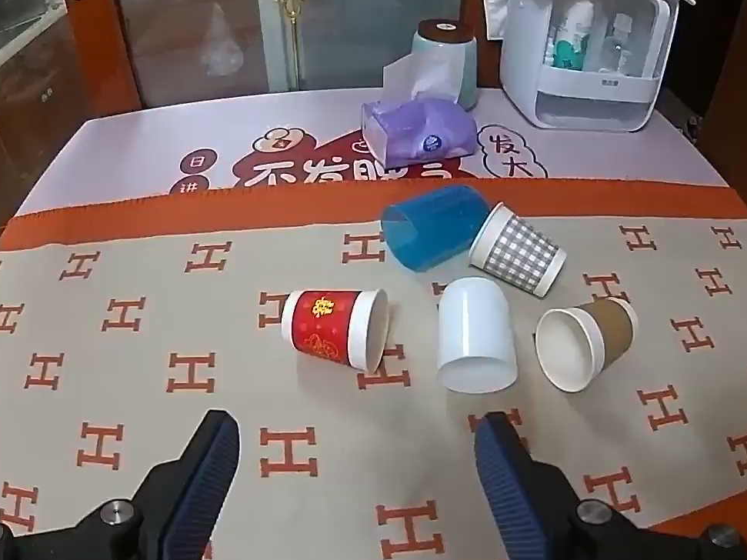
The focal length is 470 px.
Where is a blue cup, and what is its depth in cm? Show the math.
Pixel: (428, 229)
Endpoints: (427, 193), (449, 258)
Apparent size = sqrt((449 - 427)**2 + (258 - 193)**2) = 69 px
Real size ~ 7.2 cm
Depth = focal length * real size / apparent size = 470 * 7.2 / 69 = 49.0 cm
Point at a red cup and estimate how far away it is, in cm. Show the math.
Pixel: (342, 326)
Endpoints: (335, 291), (335, 361)
Apparent size = 361 - 291 = 70 px
Real size ~ 5.9 cm
Depth = focal length * real size / apparent size = 470 * 5.9 / 70 = 39.6 cm
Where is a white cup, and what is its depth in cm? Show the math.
Pixel: (475, 323)
Endpoints: (477, 278), (477, 393)
Apparent size = 393 - 278 = 115 px
Real size ~ 10.3 cm
Depth = focal length * real size / apparent size = 470 * 10.3 / 115 = 42.1 cm
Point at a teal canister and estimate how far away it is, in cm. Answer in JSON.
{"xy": [432, 31], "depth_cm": 64.9}
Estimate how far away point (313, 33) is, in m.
0.76
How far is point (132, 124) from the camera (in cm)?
75.0
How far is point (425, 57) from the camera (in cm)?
55.7
